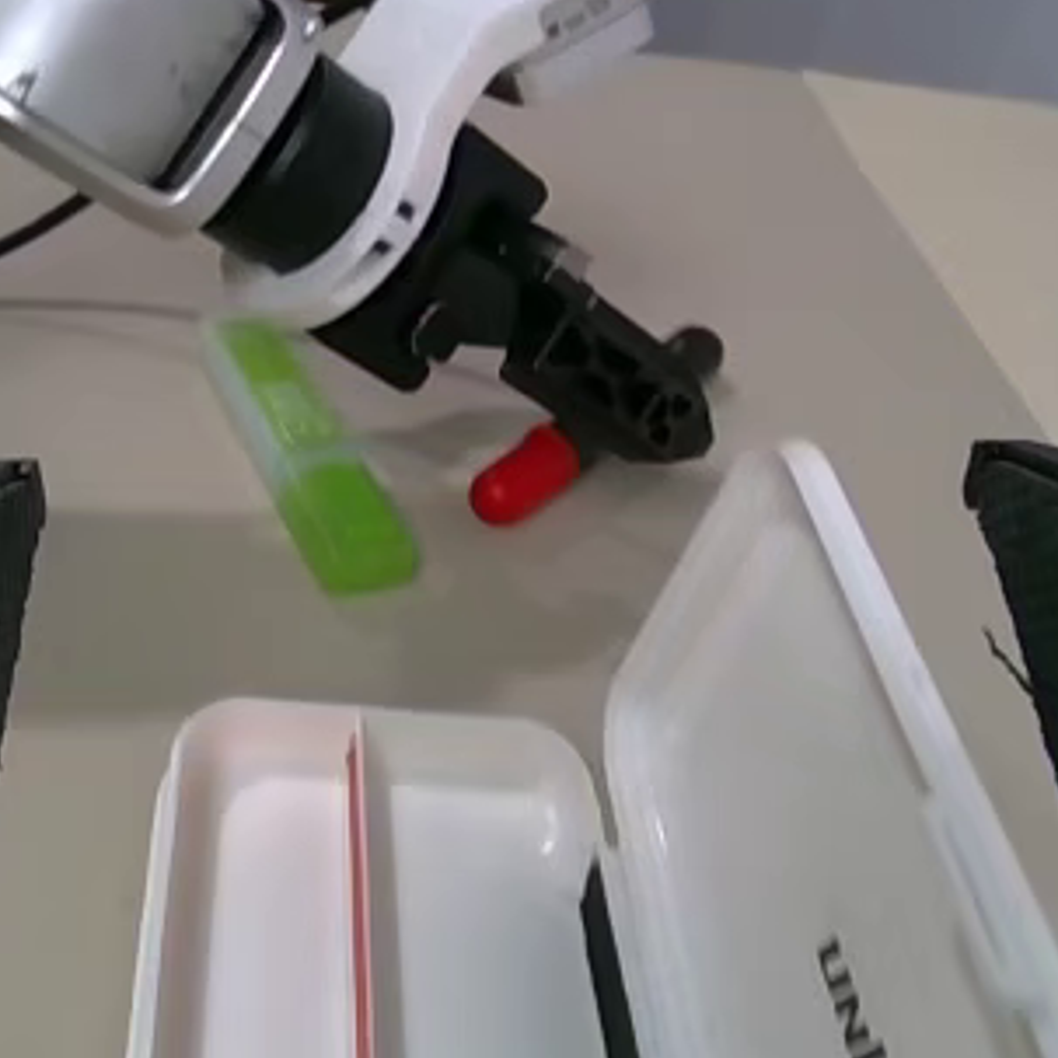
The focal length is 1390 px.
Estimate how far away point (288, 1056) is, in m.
0.26
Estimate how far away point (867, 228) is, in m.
0.59
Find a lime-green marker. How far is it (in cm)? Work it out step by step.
Position in the image: (312, 455)
Endpoints: (263, 480), (344, 432)
Apparent size = √((344 − 263)² + (480 − 432)²) = 94 px
Physical size ≈ 2.8 cm
Distance from the camera = focal length × physical size / apparent size = 1390 × 2.8 / 94 = 41.4 cm
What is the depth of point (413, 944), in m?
0.28
